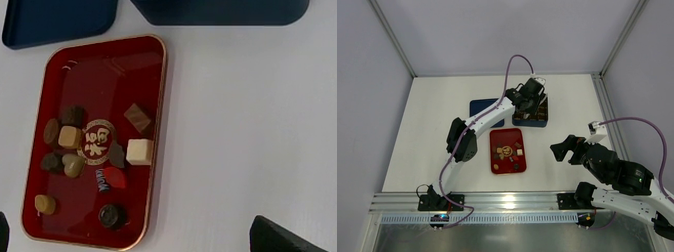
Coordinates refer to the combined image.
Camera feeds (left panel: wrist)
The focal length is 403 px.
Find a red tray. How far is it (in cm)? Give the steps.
Location: (82, 224)
Opposite edges: (81, 244), (109, 41)
Size in pixels = √((109 − 81)² + (244 − 41)²) = 205 px
Physical size ≈ 23.9 cm
Depth = focal length × physical size ÷ size in pixels = 403 × 23.9 ÷ 205 = 47.0 cm
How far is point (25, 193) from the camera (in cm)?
47.9
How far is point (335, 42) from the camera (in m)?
0.369
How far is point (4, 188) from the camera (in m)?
0.525
